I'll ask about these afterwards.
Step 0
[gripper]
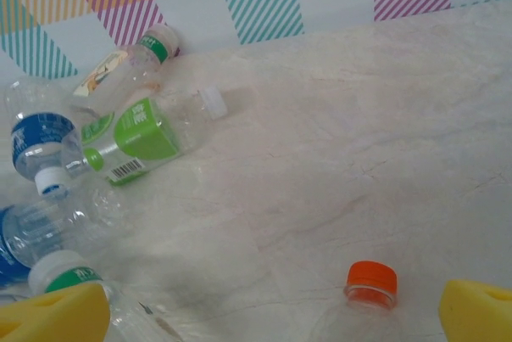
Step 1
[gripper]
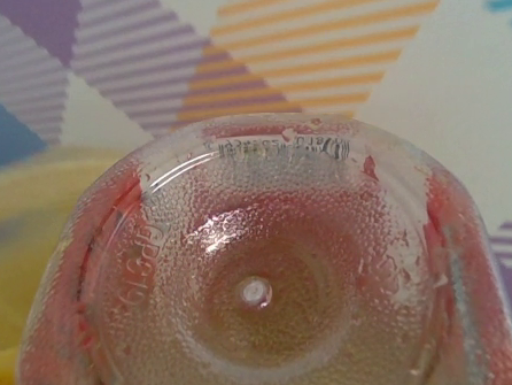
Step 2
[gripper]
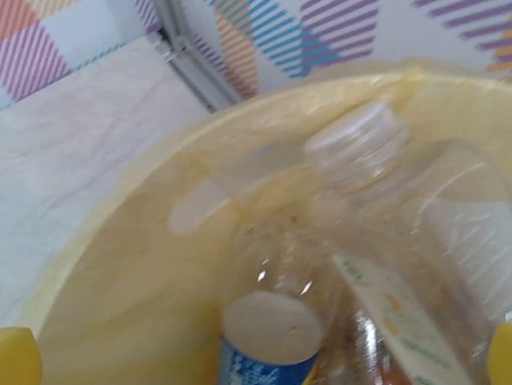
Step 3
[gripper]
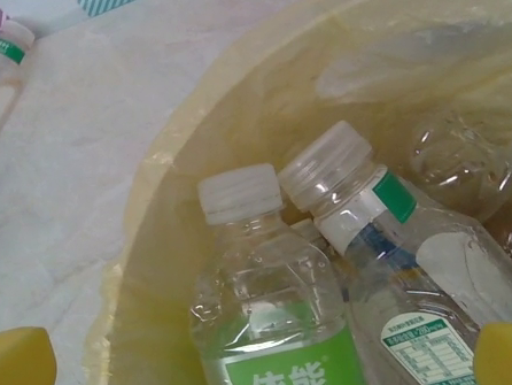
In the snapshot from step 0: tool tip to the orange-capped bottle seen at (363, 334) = 5.3 in
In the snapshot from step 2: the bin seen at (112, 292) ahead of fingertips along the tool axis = 2.6 in
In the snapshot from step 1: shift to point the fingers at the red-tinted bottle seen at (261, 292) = left: 0.0 in, up: 0.8 in
